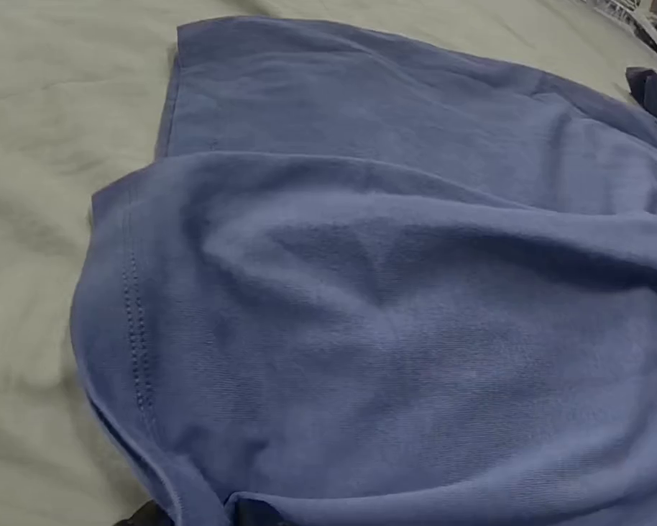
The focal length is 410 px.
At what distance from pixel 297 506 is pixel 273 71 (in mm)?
190

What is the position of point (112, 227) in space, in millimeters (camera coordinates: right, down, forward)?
(-68, -13, 118)

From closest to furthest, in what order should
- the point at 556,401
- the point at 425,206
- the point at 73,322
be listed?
the point at 73,322, the point at 556,401, the point at 425,206

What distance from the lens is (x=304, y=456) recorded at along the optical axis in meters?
0.102

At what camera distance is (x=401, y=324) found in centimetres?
12.5

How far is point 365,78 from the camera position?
204 mm

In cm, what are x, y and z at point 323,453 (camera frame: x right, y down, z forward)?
(0.1, 5.1, 10.3)

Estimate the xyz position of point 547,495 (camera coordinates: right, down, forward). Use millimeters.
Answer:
(69, 62, 98)

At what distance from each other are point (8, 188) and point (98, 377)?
0.342 ft

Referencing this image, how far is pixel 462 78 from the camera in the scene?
23.1cm

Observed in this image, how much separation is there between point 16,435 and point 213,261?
7.9 cm

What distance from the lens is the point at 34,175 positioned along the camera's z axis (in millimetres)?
139

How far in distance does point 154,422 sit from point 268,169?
0.095 meters

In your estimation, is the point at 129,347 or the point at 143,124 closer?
the point at 129,347

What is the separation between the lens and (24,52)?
21.8 centimetres

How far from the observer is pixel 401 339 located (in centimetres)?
12.2

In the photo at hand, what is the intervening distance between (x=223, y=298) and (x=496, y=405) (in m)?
0.092

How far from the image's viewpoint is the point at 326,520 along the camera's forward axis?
93 millimetres

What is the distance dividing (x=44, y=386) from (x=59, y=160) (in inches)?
4.14

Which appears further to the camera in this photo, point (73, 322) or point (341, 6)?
point (341, 6)

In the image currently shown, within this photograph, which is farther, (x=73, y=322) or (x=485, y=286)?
(x=485, y=286)

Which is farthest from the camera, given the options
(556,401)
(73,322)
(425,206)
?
(425,206)

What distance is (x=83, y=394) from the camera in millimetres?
92
